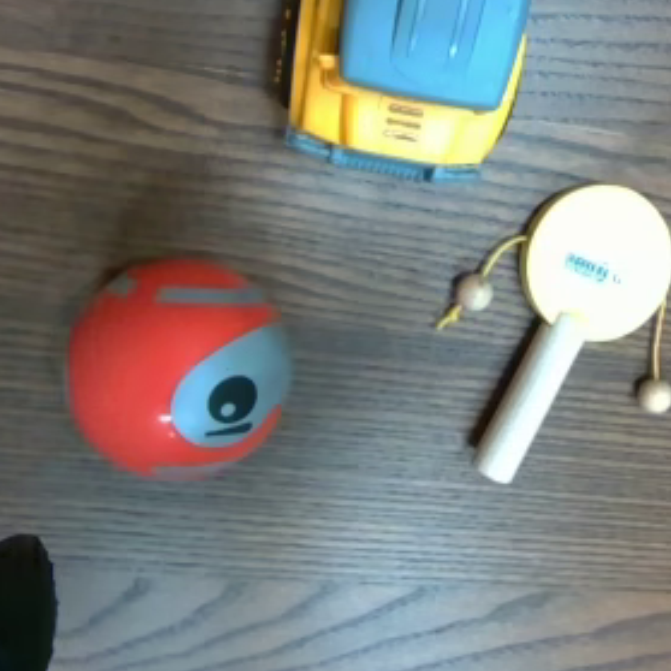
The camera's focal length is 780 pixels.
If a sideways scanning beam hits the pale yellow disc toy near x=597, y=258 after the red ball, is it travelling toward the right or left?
right

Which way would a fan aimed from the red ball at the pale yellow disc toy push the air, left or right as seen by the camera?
right

